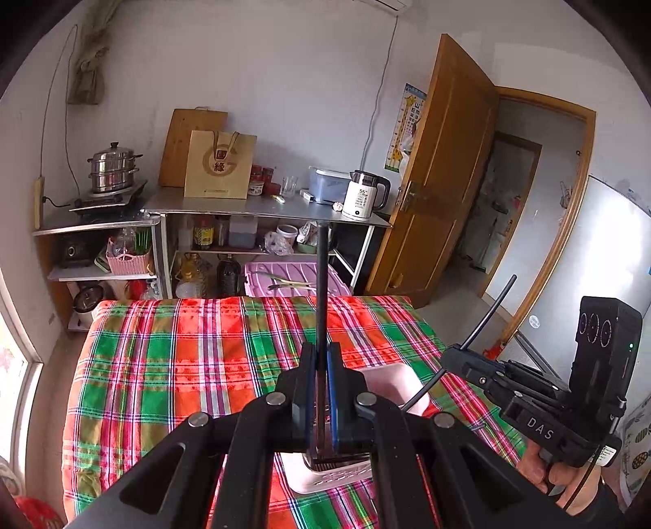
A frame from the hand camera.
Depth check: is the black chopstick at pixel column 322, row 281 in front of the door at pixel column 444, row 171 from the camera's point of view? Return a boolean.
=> true
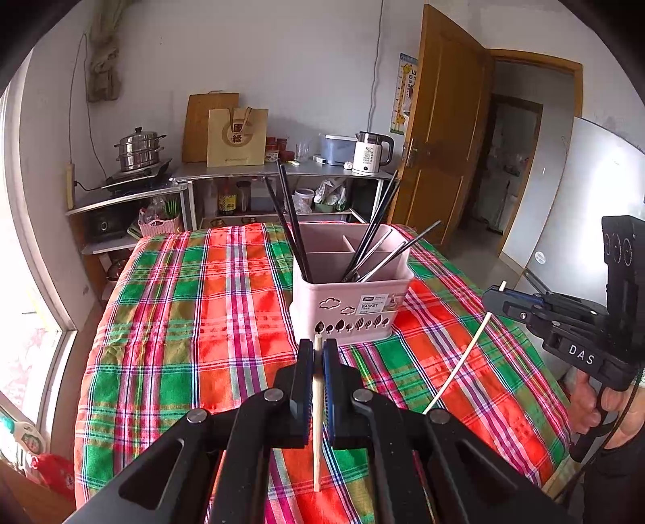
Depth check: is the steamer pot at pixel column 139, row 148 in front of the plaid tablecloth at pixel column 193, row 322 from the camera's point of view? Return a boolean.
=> false
